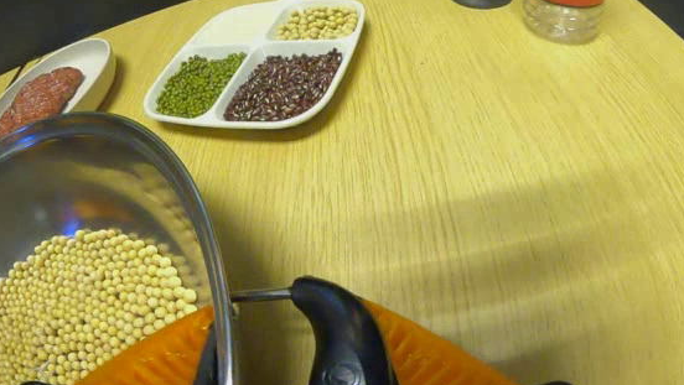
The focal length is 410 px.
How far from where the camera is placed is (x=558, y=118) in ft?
0.66

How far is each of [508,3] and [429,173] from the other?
203 mm

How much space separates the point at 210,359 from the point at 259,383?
69 millimetres

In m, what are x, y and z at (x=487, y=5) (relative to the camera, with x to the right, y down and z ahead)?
(0.126, -0.169, 0.279)

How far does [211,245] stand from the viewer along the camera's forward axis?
0.393 feet

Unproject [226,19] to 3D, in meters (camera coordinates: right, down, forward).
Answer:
(-0.107, -0.184, 0.330)

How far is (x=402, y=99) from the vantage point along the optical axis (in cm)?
23.7

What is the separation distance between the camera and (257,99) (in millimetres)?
250

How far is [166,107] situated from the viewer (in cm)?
27.3

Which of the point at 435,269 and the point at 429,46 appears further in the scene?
the point at 429,46

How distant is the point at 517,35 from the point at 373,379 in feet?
0.88

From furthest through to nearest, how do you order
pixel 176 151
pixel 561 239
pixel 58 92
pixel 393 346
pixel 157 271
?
pixel 58 92 → pixel 176 151 → pixel 157 271 → pixel 561 239 → pixel 393 346

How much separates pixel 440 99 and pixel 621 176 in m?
0.12

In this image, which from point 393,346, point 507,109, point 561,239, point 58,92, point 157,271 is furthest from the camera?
point 58,92

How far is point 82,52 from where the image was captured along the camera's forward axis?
0.37 metres

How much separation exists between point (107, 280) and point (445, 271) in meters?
0.17

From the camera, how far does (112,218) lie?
0.663ft

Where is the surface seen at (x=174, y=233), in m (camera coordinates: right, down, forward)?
(-0.083, 0.025, 0.186)

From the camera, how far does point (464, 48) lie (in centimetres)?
25.2

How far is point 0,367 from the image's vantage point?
0.514 ft

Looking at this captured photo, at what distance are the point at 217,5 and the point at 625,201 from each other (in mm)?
448

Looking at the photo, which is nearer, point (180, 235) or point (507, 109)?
point (180, 235)

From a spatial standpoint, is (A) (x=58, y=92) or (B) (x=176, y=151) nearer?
(B) (x=176, y=151)
